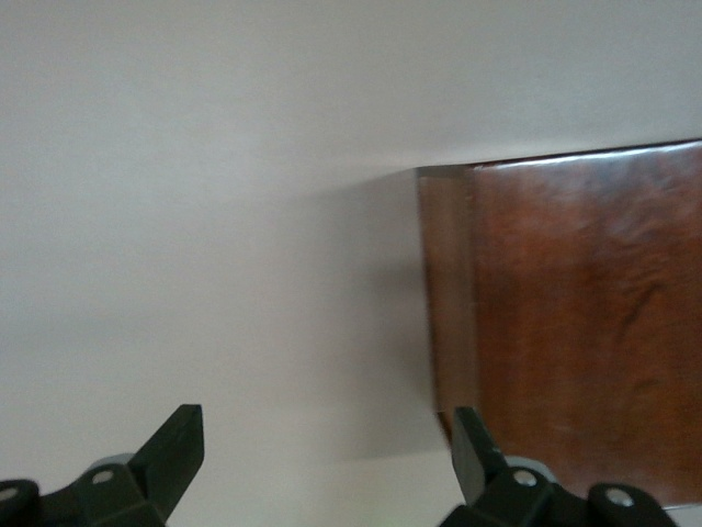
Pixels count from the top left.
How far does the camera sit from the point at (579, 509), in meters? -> about 0.100 m
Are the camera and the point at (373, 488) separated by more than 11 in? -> yes
